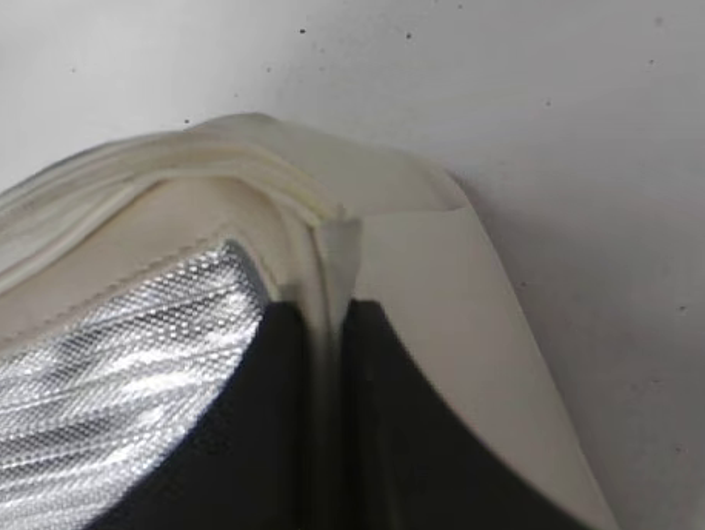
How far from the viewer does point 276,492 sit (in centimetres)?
7.3

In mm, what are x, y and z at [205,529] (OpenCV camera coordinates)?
(-12, 22, 66)

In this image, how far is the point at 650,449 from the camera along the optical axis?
0.237 meters

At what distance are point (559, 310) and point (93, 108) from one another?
0.194 meters

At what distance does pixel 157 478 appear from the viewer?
7.5cm

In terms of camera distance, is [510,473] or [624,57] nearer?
[510,473]

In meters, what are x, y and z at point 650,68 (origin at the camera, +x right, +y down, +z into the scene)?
(0.089, -0.059, 0.225)

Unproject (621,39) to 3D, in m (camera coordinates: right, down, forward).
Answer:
(0.081, -0.068, 0.227)

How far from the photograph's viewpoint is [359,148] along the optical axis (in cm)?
25.7

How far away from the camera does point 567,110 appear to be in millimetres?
235

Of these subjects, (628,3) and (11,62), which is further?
(11,62)

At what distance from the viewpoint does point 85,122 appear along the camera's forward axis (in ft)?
0.981

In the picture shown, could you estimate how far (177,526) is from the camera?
67 millimetres

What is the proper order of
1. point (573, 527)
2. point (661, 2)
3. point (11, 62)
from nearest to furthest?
point (573, 527) < point (661, 2) < point (11, 62)

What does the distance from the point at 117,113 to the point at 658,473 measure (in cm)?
22.8

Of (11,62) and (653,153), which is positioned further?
(11,62)

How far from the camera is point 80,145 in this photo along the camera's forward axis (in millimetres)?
301

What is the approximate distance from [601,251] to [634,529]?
8.5 cm

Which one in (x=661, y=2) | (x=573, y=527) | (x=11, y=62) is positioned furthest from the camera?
(x=11, y=62)

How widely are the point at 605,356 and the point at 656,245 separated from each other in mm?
38

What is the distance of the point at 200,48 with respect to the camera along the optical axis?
10.98 inches

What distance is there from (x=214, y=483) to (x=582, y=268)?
0.614 ft

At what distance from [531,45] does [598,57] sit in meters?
0.020
